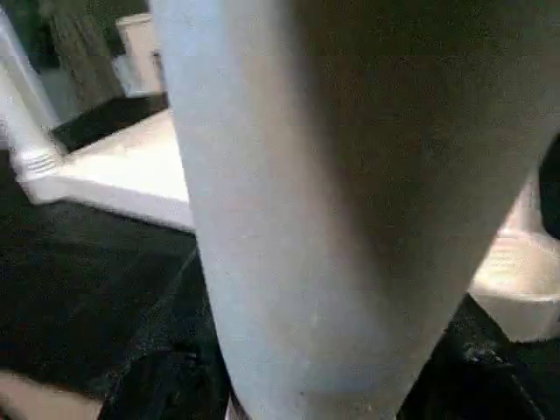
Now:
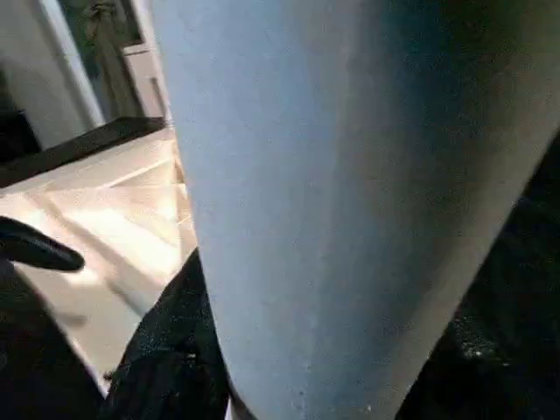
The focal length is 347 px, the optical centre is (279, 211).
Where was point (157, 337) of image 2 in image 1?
on the gripper
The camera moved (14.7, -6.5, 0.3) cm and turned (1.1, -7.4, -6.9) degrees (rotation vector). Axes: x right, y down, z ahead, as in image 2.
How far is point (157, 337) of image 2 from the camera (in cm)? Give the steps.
In image 1: it moves with the camera, so can't triangulate
Estimated depth ≈ 7.1 cm
